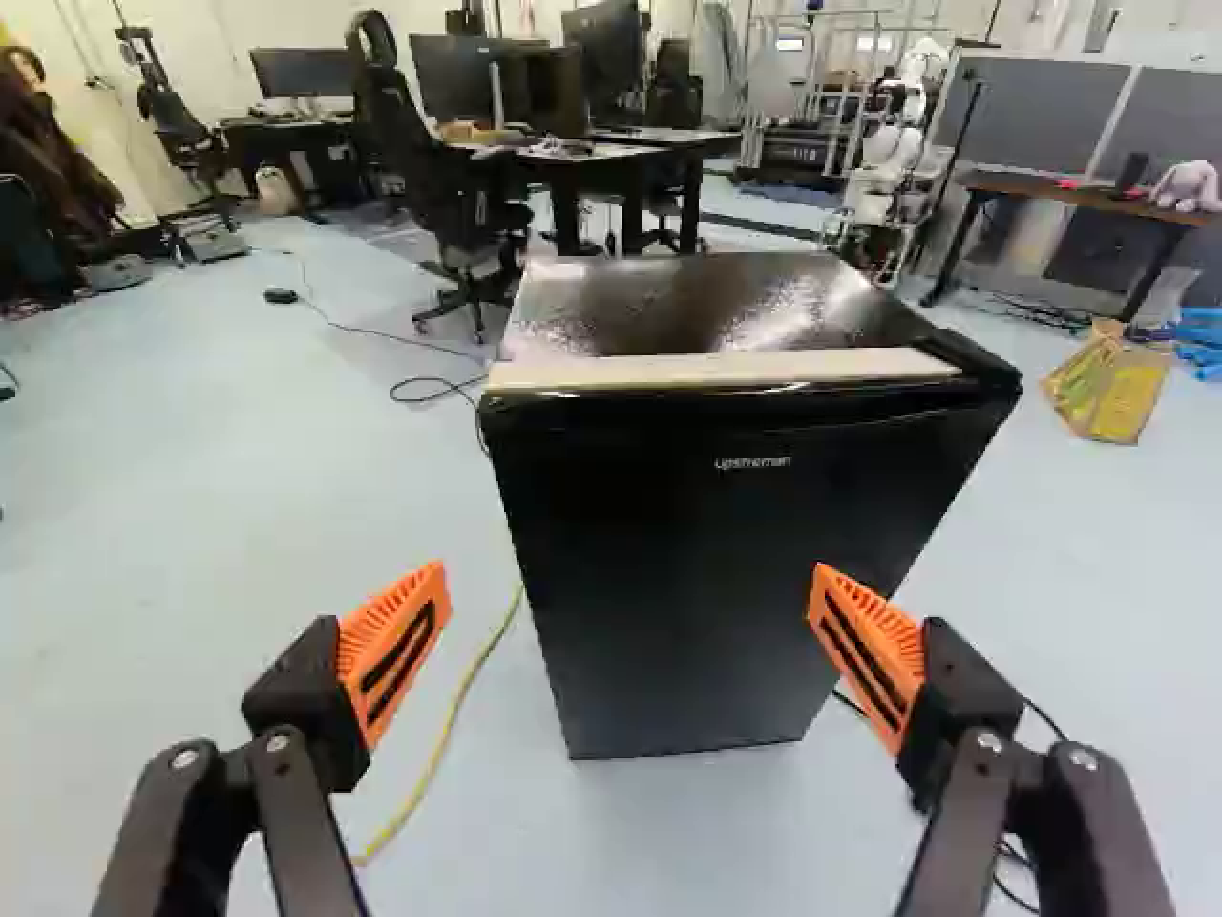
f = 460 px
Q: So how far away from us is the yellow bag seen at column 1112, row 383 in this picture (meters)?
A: 1.676 m
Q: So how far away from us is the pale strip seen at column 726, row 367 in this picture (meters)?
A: 0.414 m
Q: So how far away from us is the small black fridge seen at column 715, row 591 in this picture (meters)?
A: 0.546 m
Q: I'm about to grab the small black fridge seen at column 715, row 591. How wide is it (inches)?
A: 17.9 in
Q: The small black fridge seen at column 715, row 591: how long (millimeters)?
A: 867 mm
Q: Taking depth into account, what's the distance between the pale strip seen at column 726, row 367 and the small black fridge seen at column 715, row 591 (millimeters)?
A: 270 mm
